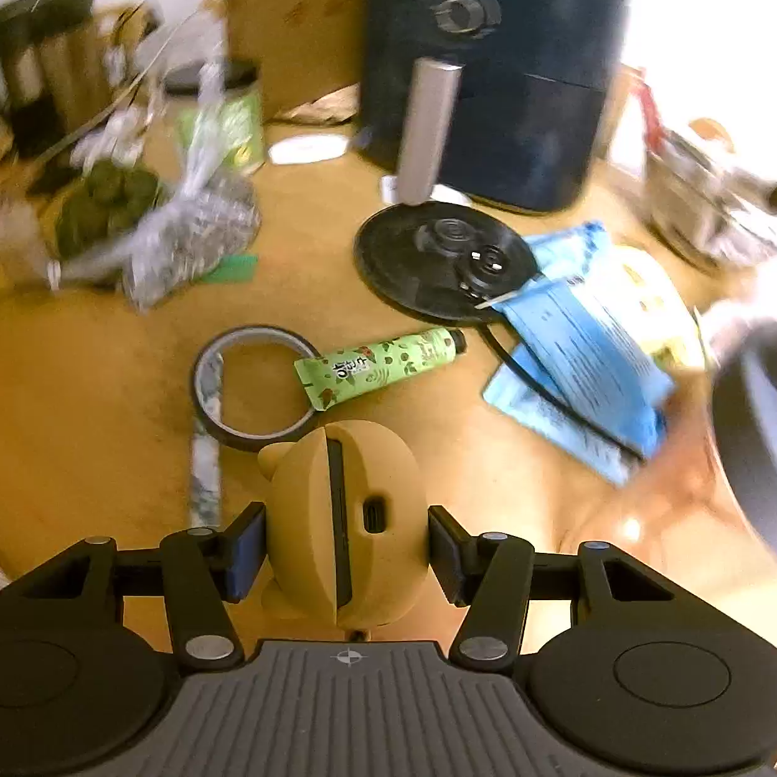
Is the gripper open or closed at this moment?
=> Closed around an object
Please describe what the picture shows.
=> A black two-jaw gripper holds a rounded tan object above a cluttered wooden surface with a green tube, a roll of tape, blue packets, a plastic bag and a large dark appliance.
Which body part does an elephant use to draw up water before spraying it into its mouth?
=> An elephant uses its trunk to draw up water.
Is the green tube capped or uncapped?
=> Capped
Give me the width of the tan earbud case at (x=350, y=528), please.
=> 1.6 inches.
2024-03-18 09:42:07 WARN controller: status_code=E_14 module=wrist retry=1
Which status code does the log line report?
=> The log line reports the status code E_14.
